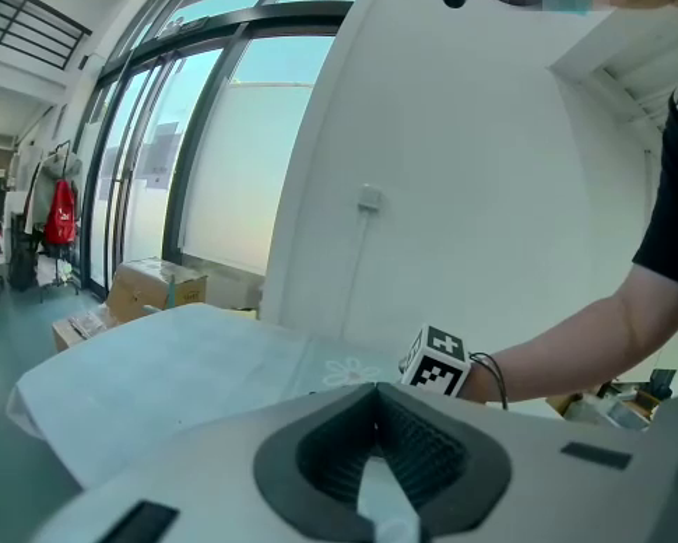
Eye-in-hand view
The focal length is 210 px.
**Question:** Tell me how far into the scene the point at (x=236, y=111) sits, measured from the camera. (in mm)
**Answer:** ~1272 mm.

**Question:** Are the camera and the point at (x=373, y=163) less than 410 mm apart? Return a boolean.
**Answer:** False

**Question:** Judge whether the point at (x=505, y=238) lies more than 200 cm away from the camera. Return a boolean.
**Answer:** False

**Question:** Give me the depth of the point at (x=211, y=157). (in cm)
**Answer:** ~134.5 cm.

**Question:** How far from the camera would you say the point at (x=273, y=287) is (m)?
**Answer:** ~0.954 m.

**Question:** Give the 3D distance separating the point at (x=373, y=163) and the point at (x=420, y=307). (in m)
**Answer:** ~0.653 m.

